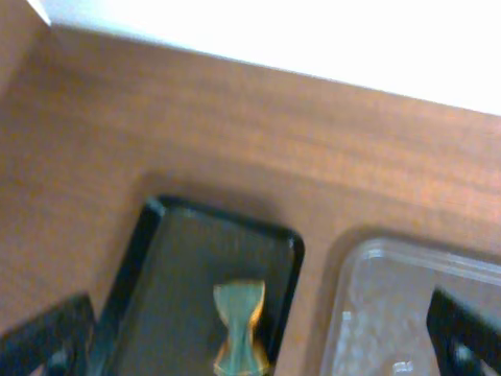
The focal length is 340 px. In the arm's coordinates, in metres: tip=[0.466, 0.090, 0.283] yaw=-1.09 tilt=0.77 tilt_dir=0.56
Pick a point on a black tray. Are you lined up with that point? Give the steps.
Black tray: at (180, 262)
Going straight down, the gripper lands at: (283, 299)
Error right in the image ≈ -0.121 m
Error up in the image ≈ 0.041 m
Image right, in the arm's axes = (cos(yaw), sin(yaw)) = (cos(-1.09), sin(-1.09)) = (0.462, -0.887)
Image up, in the arm's axes = (-sin(yaw), cos(yaw)) = (0.887, 0.462)
Move = error right × image right + error up × image up = -0.121 × (0.462, -0.887) + 0.041 × (0.887, 0.462) = (-0.020, 0.126) m
Goal = tip + move = (0.466, 0.090) + (-0.020, 0.126) = (0.446, 0.216) m
Length of the move = √((-0.020)² + 0.126²) = 0.128 m
Lined up (within 0.02 m)? 0.128 ≥ 0.02, so no
